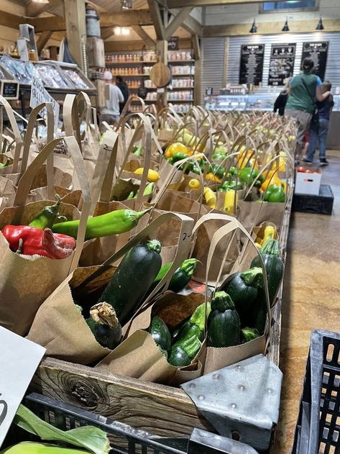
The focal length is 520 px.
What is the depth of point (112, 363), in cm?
101.2
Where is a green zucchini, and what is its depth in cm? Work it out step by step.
Location: (133, 279)
Opposite edges: (116, 313), (154, 239)
Size in the image = √((154 − 116)² + (313 − 239)²) = 83 px
Real size ≈ 17.0 cm
Distance = focal length × real size ÷ size in the image = 520 × 17.0 ÷ 83 = 106.5 cm
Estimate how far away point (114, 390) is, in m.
0.95
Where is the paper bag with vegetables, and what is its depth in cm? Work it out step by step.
Location: (98, 301)
Opposite edges: (47, 353), (187, 231)
Size in the image = √((187 − 47)² + (353 − 231)²) = 186 px
Real size ≈ 37.3 cm
Distance = focal length × real size ÷ size in the image = 520 × 37.3 ÷ 186 = 104.3 cm
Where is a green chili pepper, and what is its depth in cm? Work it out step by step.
Location: (103, 224)
Opposite edges: (53, 231), (149, 211)
Size in the image = √((149 − 53)² + (231 − 211)²) = 98 px
Real size ≈ 22.4 cm
Distance = focal length × real size ÷ size in the image = 520 × 22.4 ÷ 98 = 118.9 cm
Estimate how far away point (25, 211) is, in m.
1.20
